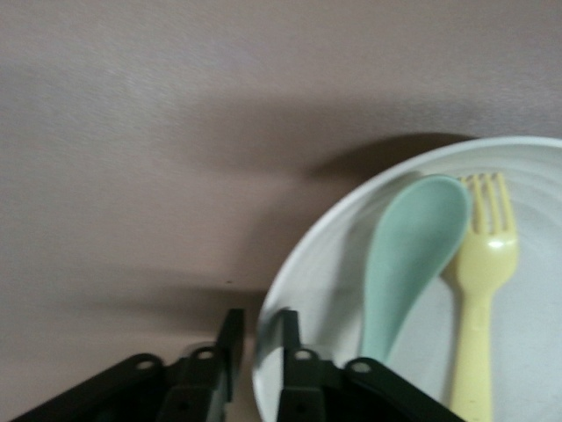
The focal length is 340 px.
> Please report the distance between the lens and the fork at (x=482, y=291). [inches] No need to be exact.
6in
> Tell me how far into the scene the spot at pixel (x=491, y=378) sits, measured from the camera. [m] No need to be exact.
0.18m
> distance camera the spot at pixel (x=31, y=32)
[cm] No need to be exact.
13cm
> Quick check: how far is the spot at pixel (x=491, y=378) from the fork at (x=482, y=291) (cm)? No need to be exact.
6cm
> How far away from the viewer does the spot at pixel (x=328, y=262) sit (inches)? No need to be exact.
6in
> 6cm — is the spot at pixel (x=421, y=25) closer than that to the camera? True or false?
False
